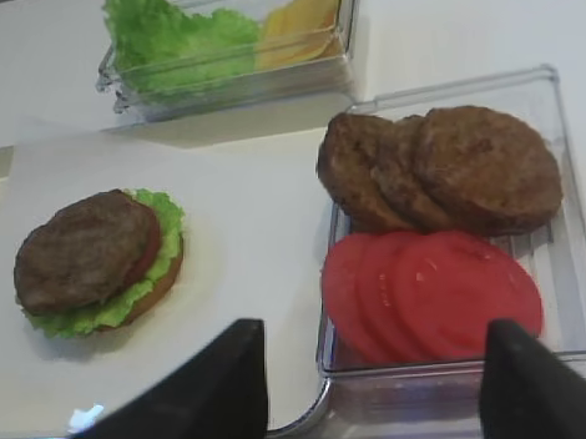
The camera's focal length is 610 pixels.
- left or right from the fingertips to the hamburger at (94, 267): left
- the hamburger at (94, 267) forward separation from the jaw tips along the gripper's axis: 235 millimetres
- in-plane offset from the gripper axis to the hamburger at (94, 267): left by 169 millimetres, then down by 84 millimetres
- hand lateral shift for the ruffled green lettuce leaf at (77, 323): left by 179 millimetres
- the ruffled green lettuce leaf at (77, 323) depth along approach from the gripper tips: 222 millimetres
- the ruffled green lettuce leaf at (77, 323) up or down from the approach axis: down
